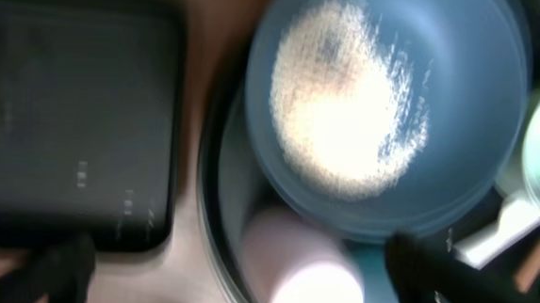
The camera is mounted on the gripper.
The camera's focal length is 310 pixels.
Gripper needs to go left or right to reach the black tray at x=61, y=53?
Left
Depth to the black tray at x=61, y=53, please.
23.0 cm
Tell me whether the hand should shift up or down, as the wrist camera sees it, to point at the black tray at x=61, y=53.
Up
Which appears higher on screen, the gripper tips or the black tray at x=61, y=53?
The black tray at x=61, y=53
